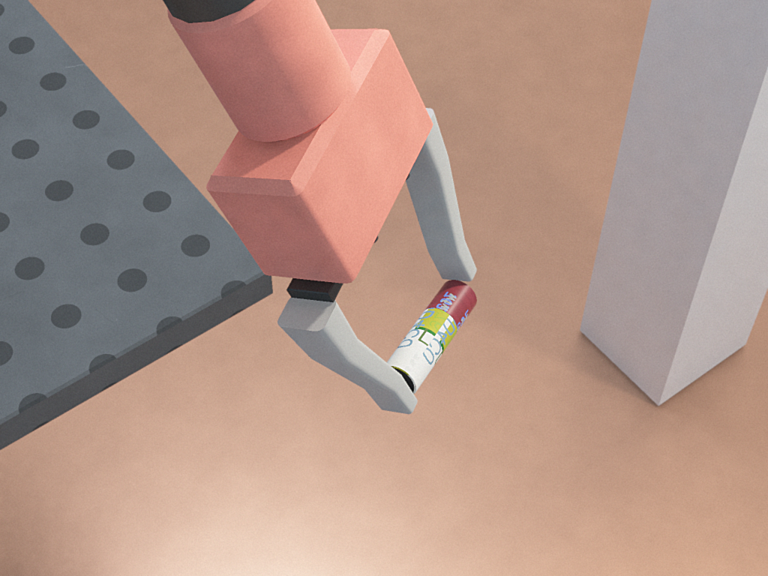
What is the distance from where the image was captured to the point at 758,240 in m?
1.76

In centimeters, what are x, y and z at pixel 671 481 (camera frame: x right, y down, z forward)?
(40.6, 27.3, 188.8)

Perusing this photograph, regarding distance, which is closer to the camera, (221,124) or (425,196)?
(425,196)

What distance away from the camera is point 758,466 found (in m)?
1.90

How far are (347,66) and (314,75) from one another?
2.5 cm

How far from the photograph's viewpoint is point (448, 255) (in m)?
0.62

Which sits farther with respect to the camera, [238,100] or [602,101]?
[602,101]

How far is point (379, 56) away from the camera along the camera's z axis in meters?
0.52

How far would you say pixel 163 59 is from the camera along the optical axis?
2401 mm

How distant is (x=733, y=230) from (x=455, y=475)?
520mm

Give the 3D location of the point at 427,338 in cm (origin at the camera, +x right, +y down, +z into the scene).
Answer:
(2.0, 2.3, 60.6)

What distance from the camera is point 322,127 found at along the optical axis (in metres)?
0.50

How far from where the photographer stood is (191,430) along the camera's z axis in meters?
1.93

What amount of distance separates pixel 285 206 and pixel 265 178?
0.01 m

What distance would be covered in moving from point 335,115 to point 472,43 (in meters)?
1.98

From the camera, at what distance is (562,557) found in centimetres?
181.5
